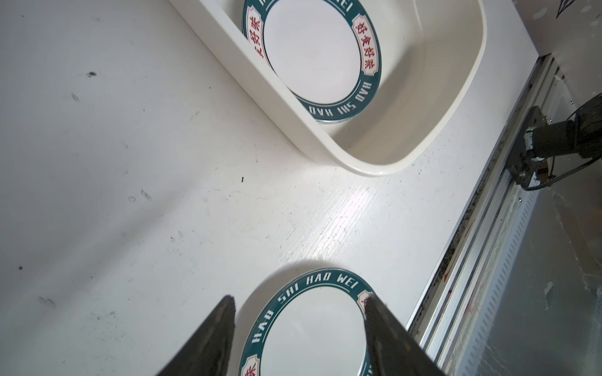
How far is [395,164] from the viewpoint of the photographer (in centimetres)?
19.3

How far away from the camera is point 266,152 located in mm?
241

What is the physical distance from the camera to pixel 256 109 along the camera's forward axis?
0.792 ft

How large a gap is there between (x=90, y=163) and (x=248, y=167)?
133 mm

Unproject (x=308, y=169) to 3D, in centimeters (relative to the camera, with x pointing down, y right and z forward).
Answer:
(-1.7, 1.0, 26.0)

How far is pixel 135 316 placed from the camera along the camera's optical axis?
0.183 m

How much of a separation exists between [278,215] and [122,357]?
0.568 feet

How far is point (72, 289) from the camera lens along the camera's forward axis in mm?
170

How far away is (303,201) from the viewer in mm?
253

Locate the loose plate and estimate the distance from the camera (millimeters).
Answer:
(309,338), 237 millimeters

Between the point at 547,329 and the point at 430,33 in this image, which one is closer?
the point at 430,33

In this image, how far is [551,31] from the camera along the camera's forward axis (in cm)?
54.7

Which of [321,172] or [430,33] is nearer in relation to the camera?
[321,172]

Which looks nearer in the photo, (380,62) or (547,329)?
(380,62)

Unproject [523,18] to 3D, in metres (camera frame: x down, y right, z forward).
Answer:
(-0.410, 0.597, 0.562)

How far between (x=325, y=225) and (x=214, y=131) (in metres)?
0.162

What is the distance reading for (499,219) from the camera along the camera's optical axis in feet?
1.332

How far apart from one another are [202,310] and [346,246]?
0.564ft
